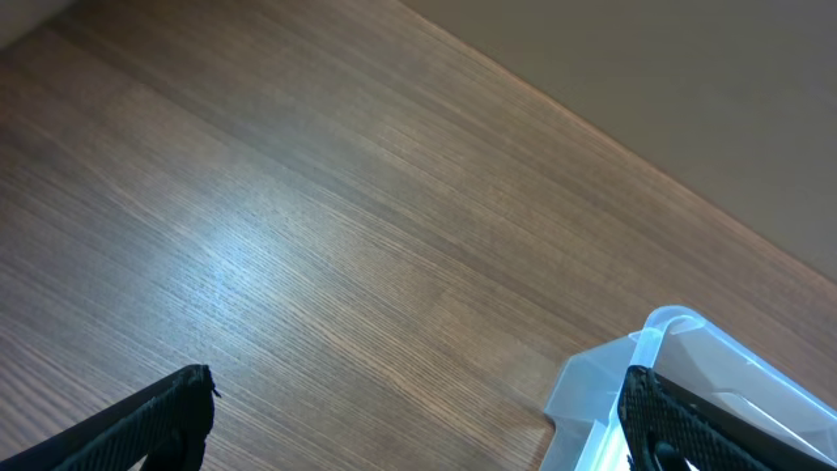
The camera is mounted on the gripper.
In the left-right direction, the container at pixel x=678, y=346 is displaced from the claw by one hundred eighty-eight millimetres to the right.
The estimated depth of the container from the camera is three hundred seven millimetres.
